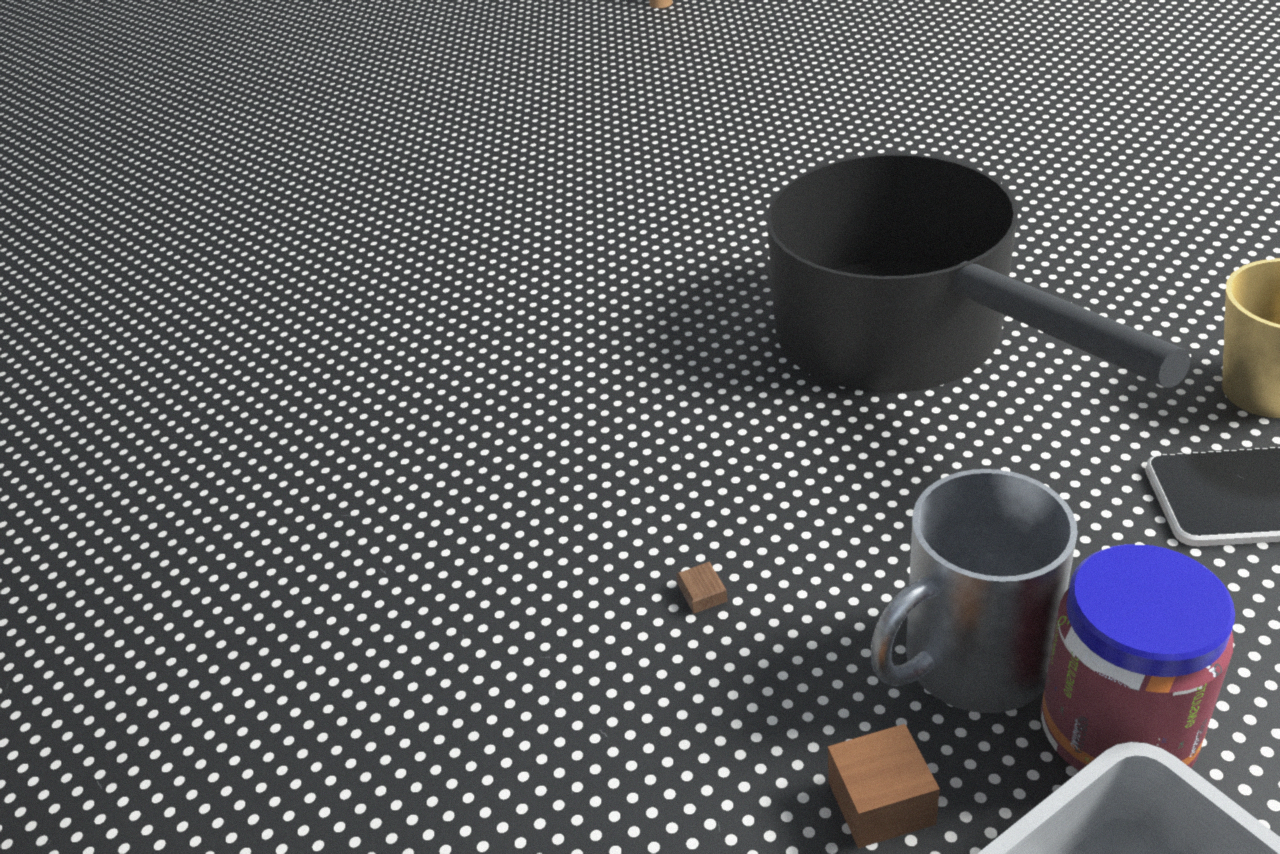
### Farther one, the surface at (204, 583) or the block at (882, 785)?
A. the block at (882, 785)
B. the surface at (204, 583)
B.

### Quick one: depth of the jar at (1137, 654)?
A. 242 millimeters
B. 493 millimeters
B.

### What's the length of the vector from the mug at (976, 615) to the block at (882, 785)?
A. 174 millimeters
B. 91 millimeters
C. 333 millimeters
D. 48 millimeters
B.

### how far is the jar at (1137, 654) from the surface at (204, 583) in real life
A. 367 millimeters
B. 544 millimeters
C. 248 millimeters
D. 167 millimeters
B.

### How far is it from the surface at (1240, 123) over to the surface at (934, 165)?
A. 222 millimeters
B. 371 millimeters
B.

